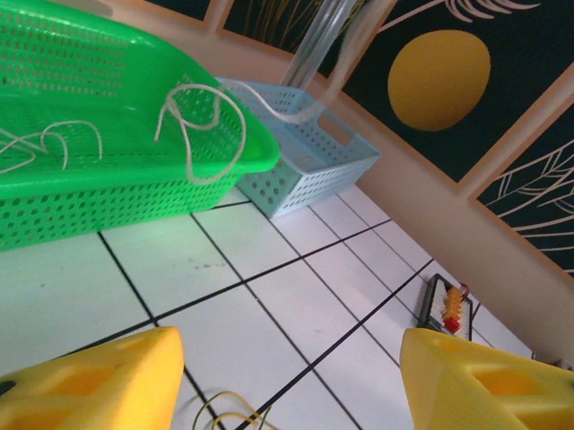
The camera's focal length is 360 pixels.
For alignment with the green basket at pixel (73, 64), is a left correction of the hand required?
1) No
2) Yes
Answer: 2)
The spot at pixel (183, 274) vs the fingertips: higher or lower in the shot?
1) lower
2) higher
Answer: 2)
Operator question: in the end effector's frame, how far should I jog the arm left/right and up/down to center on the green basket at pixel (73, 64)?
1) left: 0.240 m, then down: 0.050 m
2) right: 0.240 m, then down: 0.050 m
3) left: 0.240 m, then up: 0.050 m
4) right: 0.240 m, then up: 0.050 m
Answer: 3)
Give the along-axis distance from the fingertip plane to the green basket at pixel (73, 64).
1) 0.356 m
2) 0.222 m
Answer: 1)
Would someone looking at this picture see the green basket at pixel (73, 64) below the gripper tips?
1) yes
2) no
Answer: 2)
